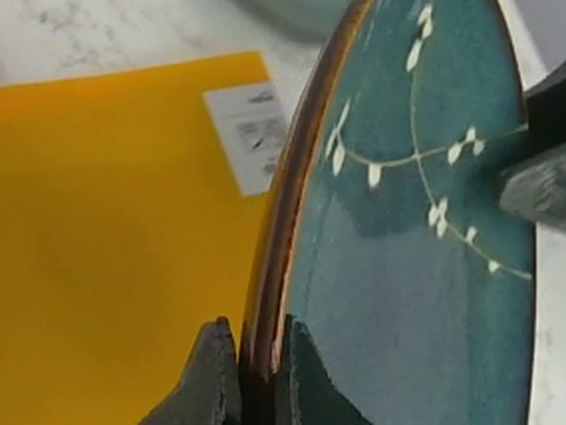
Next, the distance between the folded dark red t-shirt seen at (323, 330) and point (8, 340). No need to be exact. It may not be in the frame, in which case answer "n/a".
n/a
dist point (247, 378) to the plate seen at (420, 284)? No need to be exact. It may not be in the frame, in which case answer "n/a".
11 centimetres.
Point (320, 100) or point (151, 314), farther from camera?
Point (151, 314).
